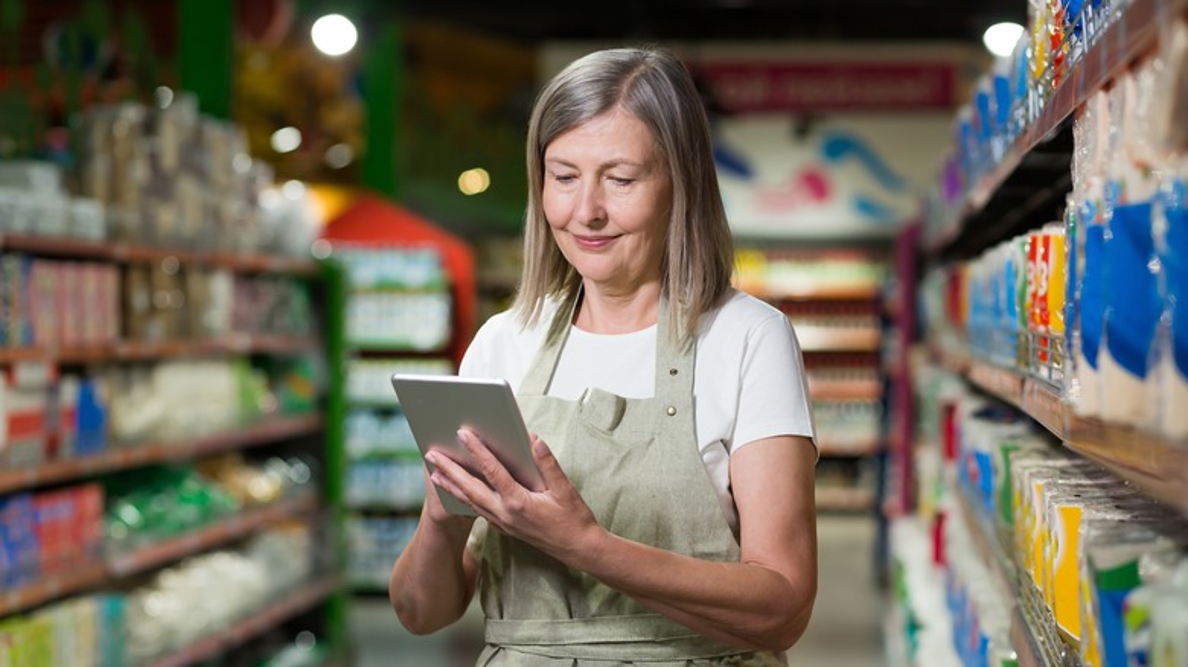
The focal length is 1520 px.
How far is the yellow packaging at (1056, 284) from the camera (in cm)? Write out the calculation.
Edges: (1058, 232), (1054, 335)
True size ≈ 14.3 cm
Apparent size = √((1058 − 1054)² + (335 − 232)²) = 103 px
Depth = focal length × true size / apparent size = 1520 × 14.3 / 103 = 211.0 cm
